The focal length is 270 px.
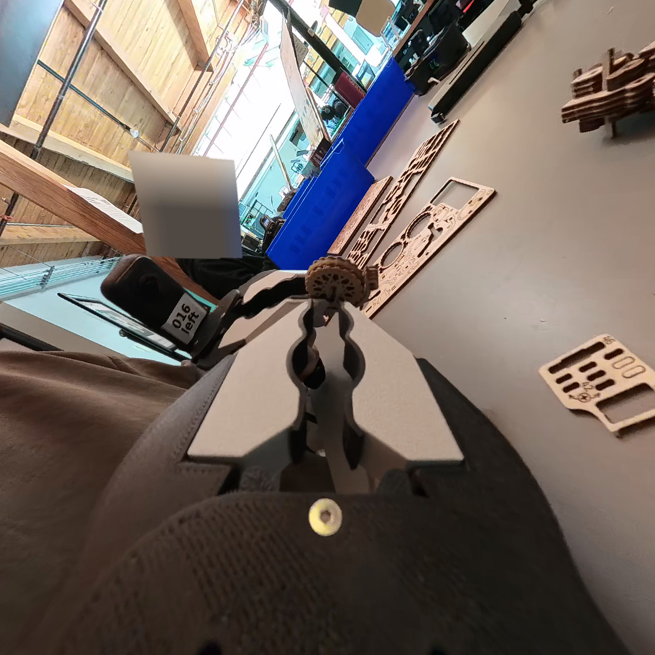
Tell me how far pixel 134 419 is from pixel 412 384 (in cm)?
25.1

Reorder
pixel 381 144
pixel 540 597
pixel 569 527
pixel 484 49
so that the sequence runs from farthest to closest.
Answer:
1. pixel 381 144
2. pixel 484 49
3. pixel 569 527
4. pixel 540 597

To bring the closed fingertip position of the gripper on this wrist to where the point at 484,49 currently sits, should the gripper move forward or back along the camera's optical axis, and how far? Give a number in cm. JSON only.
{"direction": "forward", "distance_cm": 22.7}

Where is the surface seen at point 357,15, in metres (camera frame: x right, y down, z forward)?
(0.229, -2.388, 2.104)

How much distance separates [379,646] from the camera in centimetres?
3.7

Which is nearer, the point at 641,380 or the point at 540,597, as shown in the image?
the point at 540,597

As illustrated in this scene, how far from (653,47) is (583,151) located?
49 mm

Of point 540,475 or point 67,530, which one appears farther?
point 67,530

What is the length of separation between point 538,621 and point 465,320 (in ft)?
0.52

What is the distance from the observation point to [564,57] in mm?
242

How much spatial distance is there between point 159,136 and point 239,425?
265.47 inches

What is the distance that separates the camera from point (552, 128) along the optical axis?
8.14 inches

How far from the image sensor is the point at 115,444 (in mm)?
207

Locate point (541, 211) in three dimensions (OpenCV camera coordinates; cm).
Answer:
(13.5, -7.3, 17.4)

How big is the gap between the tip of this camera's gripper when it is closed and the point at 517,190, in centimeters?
17.3

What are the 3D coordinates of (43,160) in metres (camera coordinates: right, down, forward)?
(-3.205, -1.885, 3.102)

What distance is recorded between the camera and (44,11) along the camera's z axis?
1.67m

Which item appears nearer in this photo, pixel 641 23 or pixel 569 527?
pixel 569 527

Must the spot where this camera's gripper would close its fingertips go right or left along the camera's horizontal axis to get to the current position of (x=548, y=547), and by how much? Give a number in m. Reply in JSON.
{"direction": "right", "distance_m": 0.040}

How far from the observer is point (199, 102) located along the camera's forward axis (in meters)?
4.98

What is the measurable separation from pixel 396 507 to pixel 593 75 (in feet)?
0.77

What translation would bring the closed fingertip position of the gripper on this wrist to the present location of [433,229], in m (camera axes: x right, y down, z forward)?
(0.106, -0.084, 0.123)

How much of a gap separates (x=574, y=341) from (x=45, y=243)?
215.32 inches

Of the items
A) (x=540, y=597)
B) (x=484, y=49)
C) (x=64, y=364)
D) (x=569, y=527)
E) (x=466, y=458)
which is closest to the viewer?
(x=540, y=597)

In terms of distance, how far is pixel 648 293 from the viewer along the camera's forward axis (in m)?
0.11

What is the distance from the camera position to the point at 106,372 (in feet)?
0.92

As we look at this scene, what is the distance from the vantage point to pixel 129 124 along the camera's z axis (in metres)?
4.16
